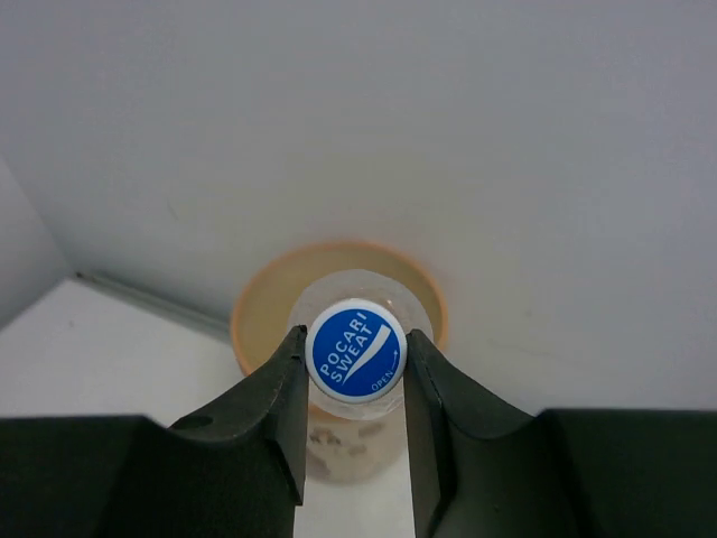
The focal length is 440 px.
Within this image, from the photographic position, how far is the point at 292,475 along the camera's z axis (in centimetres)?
10.2

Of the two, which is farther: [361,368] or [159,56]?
[159,56]

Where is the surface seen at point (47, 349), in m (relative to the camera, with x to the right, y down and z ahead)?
(-0.551, 0.129, 0.752)

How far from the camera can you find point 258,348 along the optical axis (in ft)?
1.781

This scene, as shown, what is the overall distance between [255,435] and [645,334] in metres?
0.545

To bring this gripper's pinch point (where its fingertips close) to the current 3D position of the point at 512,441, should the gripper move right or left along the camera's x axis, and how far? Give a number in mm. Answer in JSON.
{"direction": "right", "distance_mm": 18}

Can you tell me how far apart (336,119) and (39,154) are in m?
0.593

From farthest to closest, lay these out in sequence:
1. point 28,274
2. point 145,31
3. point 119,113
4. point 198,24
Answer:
1. point 28,274
2. point 119,113
3. point 145,31
4. point 198,24

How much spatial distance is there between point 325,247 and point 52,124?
0.498 m

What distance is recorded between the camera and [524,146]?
1.374ft

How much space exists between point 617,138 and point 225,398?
1.351 feet

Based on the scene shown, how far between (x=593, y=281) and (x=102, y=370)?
0.744 meters

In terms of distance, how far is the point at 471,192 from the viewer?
18.59 inches

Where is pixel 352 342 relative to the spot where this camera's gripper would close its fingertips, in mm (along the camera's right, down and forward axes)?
(-1, -3, -29)

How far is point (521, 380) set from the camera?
2.057ft

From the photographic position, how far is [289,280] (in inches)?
22.41

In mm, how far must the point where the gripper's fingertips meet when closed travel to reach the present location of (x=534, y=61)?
334

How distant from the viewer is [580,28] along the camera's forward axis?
34.4 cm

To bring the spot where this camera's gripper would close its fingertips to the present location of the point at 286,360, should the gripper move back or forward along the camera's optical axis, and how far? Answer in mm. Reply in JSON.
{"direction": "back", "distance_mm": 36}

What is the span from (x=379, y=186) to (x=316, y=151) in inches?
3.33

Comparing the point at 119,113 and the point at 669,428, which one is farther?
the point at 119,113

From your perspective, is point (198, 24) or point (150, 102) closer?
point (198, 24)

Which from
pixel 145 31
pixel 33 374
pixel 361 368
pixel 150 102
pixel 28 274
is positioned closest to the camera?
pixel 361 368

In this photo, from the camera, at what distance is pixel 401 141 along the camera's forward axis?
46.6cm

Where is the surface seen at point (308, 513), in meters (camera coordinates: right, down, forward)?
(-0.076, 0.313, 0.572)

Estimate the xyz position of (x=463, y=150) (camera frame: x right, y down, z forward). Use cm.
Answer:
(9.8, -12.5, 44.6)

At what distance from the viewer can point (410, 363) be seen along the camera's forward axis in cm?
12.5
